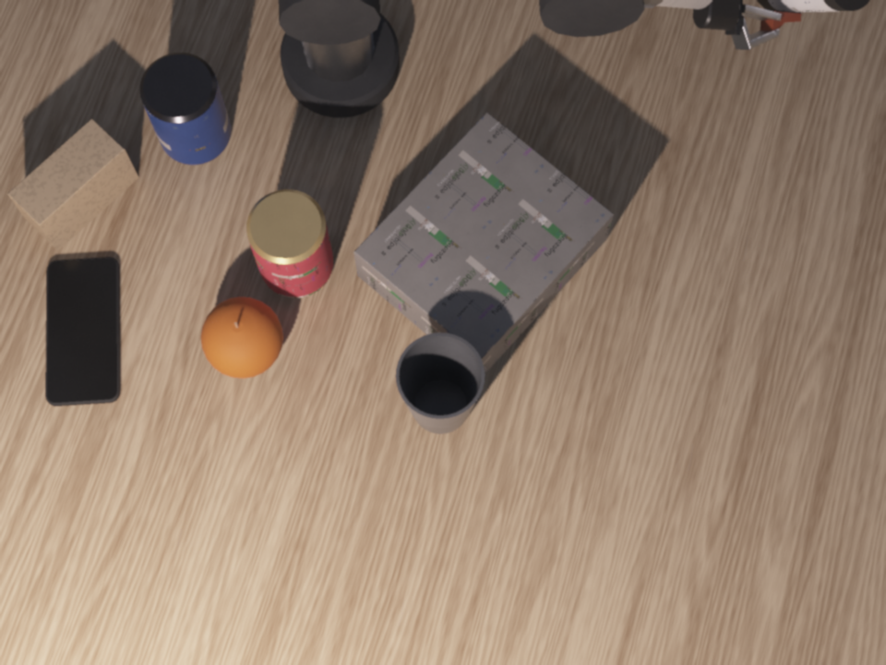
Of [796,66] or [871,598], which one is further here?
[796,66]

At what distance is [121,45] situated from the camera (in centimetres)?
160.5

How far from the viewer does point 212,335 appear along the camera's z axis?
1.45 metres

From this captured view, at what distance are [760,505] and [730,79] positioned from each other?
44.3cm

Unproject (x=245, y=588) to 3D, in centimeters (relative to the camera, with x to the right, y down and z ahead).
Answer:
(-18.4, 23.9, 144.4)

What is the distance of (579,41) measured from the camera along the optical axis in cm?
160.6

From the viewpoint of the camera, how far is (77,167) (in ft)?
4.88

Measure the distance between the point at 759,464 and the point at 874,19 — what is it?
49.4 cm

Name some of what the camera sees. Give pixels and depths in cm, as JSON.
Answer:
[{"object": "can", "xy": [291, 243], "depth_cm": 142.5}, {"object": "box", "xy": [484, 241], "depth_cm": 146.5}]

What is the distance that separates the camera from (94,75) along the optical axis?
5.235 ft

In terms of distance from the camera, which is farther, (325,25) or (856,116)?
(856,116)

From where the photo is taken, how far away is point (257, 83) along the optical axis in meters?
1.59

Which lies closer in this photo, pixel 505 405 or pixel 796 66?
pixel 505 405

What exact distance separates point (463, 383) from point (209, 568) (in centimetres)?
29.6

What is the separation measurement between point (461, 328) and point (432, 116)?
0.26m

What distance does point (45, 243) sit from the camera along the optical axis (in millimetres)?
1543

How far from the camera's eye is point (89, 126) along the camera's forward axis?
1.50 meters

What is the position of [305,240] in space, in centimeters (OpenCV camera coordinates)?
(-12.7, -8.5, 142.6)
